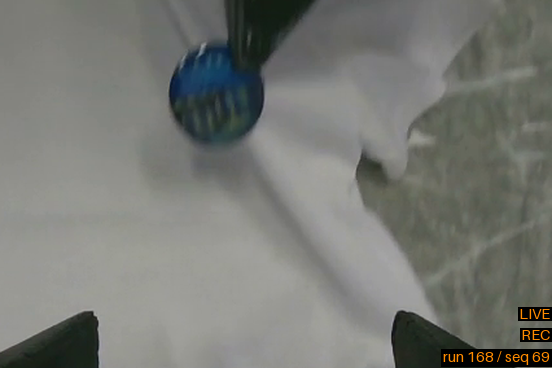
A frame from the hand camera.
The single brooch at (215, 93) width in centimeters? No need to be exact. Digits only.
4

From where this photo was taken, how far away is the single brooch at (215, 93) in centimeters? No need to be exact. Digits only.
22

